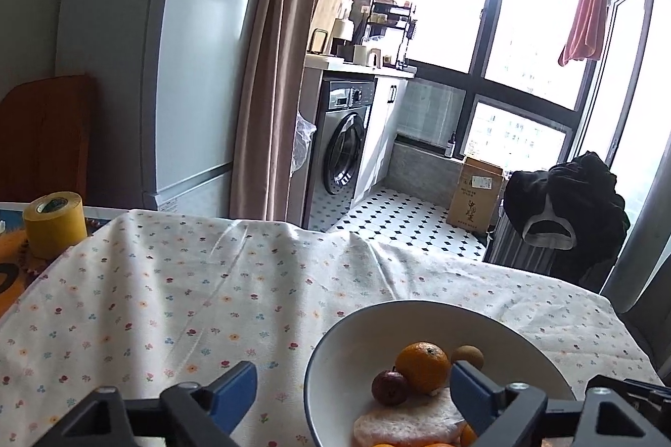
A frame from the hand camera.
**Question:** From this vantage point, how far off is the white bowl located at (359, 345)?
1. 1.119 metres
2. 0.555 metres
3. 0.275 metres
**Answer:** 3. 0.275 metres

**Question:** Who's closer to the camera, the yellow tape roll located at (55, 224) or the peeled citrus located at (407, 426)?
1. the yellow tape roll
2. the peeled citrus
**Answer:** 2. the peeled citrus

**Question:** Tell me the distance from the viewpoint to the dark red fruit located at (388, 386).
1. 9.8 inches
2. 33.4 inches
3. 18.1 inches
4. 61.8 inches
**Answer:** 1. 9.8 inches

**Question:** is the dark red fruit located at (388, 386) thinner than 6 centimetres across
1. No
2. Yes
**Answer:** 2. Yes

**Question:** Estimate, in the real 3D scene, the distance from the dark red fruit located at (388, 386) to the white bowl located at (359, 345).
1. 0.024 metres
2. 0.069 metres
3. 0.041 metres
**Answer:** 3. 0.041 metres

